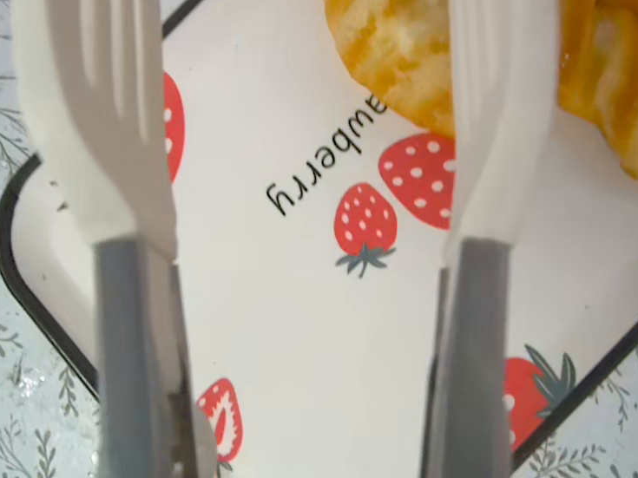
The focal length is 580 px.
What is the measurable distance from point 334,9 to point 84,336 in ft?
0.65

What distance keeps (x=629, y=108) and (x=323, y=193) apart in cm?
14.5

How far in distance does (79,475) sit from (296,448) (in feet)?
0.38

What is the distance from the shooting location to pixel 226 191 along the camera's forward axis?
0.30 metres

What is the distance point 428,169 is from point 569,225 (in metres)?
0.07

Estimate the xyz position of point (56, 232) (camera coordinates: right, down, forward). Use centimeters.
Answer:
(-14.0, -0.4, 30.7)

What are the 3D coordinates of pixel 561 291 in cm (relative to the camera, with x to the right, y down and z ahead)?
(11.9, 2.4, 29.1)

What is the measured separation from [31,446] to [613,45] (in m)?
0.34

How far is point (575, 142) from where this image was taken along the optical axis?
29.5 cm

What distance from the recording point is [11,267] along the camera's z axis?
0.30m

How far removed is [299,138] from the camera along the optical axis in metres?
0.30

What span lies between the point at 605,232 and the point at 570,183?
2.8 cm

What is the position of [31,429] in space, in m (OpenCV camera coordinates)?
(-0.152, 0.094, 0.307)

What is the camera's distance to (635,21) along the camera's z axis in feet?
0.86

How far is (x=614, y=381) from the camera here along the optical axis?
0.29 m

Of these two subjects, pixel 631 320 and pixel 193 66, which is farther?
pixel 193 66

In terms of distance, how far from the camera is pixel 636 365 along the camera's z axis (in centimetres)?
29.0

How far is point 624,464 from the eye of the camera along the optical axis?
28.7cm

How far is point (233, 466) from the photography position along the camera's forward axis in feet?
0.97
